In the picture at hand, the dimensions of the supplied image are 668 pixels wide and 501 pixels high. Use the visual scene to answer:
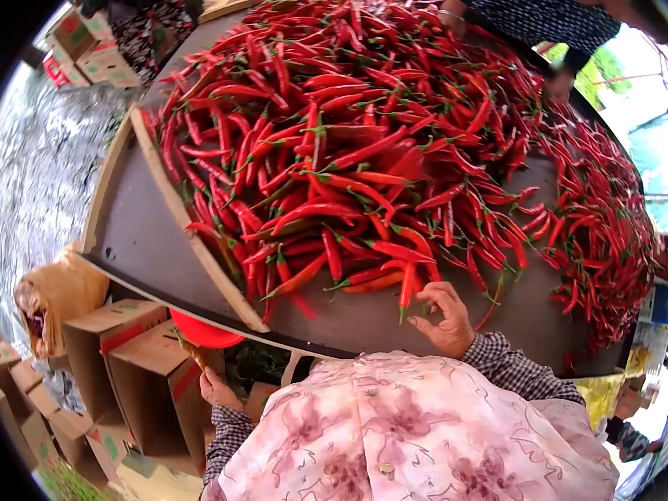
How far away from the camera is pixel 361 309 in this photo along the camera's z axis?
478mm

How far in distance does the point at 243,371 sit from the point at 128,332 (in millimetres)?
575

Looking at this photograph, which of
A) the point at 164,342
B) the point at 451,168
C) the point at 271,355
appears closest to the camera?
the point at 451,168

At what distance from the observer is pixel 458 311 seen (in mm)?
332

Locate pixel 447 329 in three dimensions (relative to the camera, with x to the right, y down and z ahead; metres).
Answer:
(0.165, 0.116, 0.338)

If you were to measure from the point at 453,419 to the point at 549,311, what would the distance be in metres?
0.630

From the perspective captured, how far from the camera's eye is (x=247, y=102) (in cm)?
42.2

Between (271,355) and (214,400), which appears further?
(271,355)

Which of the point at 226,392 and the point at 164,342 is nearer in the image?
the point at 226,392

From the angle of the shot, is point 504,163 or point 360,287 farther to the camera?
point 504,163

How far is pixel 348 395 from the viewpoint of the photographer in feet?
0.729

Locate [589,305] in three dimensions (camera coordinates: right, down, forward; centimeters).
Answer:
(81.4, 17.0, 50.1)

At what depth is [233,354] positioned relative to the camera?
1.066 m

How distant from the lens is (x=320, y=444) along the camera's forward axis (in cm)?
17.4

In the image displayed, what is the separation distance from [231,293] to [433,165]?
1.525 feet

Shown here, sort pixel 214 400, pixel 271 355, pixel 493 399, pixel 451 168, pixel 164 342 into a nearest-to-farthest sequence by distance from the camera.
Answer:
pixel 493 399 → pixel 214 400 → pixel 451 168 → pixel 164 342 → pixel 271 355

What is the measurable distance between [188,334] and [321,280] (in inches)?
27.36

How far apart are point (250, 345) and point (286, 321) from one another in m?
0.720

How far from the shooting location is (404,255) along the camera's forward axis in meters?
0.446

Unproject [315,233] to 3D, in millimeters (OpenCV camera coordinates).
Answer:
(-32, -30, 449)

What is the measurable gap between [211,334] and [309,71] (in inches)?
35.73

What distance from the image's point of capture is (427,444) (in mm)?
144

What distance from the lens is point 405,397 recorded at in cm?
20.1
